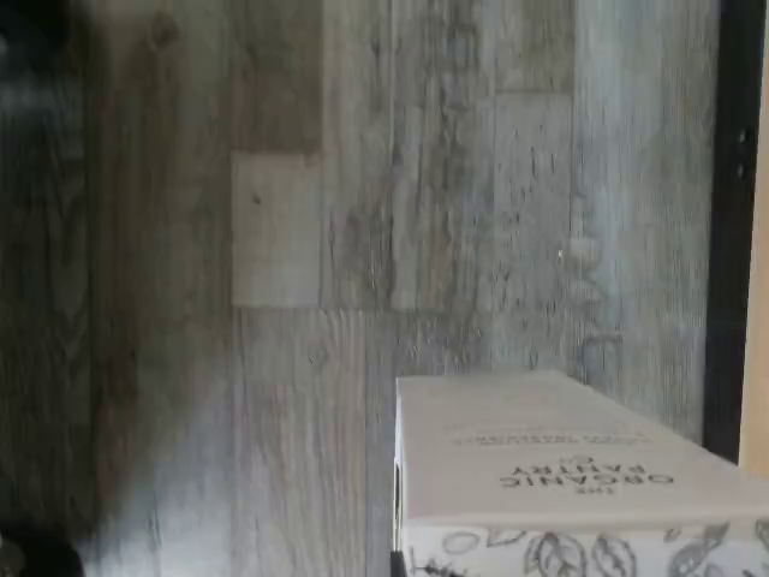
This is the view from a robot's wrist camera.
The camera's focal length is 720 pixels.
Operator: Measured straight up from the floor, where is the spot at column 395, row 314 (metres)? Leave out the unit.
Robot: 0.000
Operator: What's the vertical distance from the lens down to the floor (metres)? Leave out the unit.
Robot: 0.512
